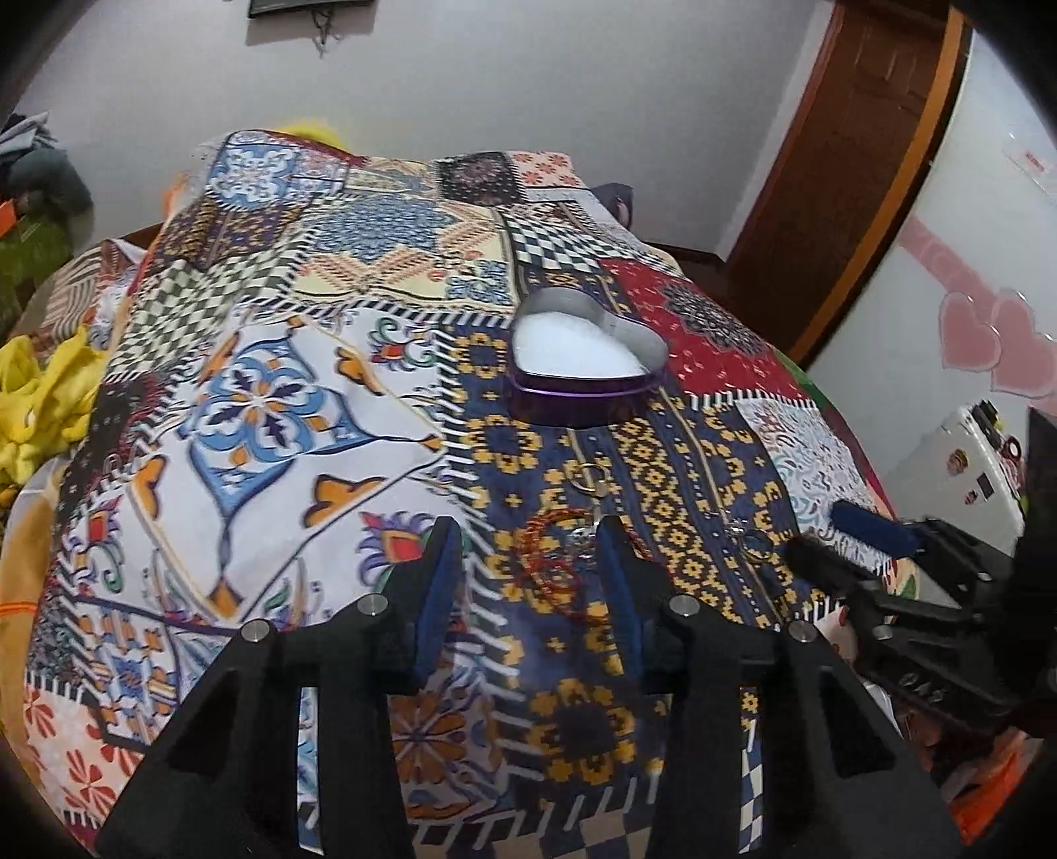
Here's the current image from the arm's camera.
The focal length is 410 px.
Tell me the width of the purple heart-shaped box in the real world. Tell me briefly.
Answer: About 8.7 cm across.
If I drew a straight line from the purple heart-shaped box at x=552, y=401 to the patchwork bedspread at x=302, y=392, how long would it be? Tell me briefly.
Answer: Around 12.6 cm.
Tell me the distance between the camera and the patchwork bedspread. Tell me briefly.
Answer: It's 17.3 cm away.
